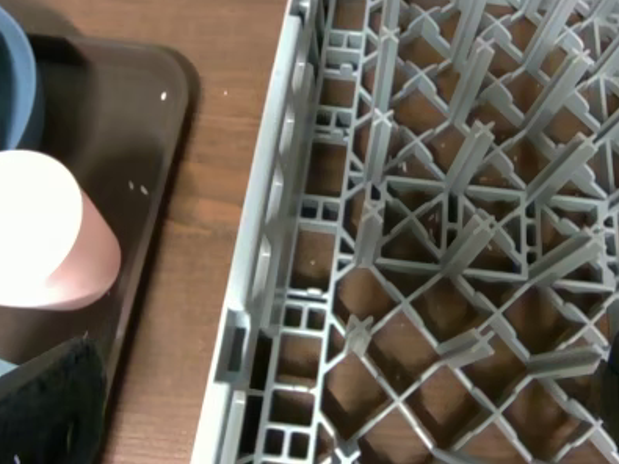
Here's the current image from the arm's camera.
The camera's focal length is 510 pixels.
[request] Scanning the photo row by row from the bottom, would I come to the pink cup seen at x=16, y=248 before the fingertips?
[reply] No.
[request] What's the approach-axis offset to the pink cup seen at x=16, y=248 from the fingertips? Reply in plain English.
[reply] Measured along the approach axis, the fingertips are short of the pink cup seen at x=16, y=248 by 5.1 inches.
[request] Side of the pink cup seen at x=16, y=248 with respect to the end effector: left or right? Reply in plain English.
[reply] The side of the gripper that the pink cup seen at x=16, y=248 is on is the left.
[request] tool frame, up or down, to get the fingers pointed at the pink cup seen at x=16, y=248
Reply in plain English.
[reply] In the gripper's own frame, the vertical direction toward the pink cup seen at x=16, y=248 is down.
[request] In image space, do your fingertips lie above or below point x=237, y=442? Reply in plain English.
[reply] In the image, the fingertips are above point x=237, y=442.
